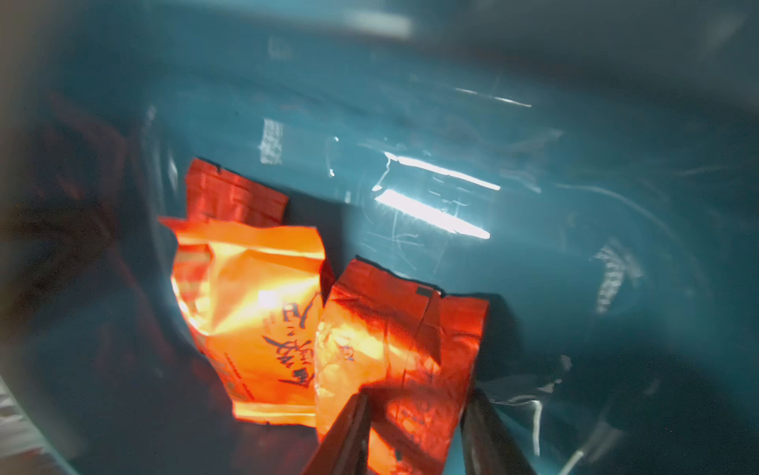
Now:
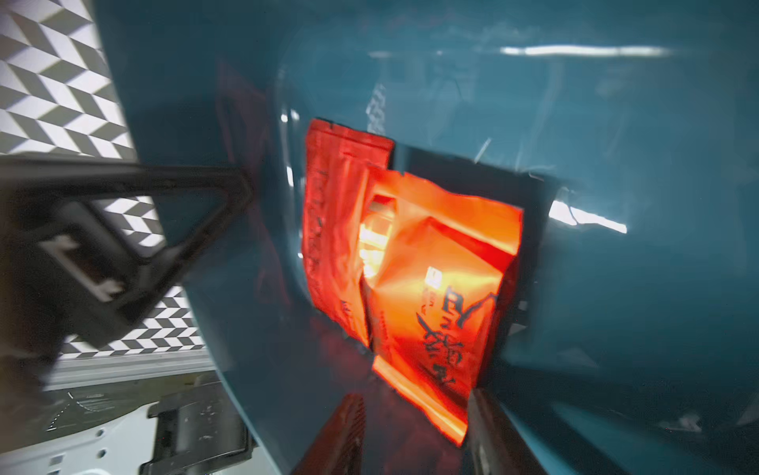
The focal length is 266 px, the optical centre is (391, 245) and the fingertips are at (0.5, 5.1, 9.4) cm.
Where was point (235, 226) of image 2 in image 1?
[86, 274]
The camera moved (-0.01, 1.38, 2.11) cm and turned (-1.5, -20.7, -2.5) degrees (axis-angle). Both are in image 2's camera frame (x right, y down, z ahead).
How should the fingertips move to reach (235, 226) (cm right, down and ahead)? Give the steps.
In image 1: (86, 274)
Lens distortion: small, but non-square pixels can throw off triangulation
Depth ≈ 14.8 cm
Right of the camera = (x - centre x) · depth / focal length = (235 - 391) · 14.8 / 266 = -8.7 cm
Down from the camera = (y - centre y) · depth / focal length = (226 - 245) · 14.8 / 266 = -1.1 cm
From the fingertips = (right, down, depth) - fingertips = (-8.7, -1.1, 14.8) - (0.5, 5.1, 9.4) = (-9.2, -6.2, 5.4) cm
Between the fingers? no
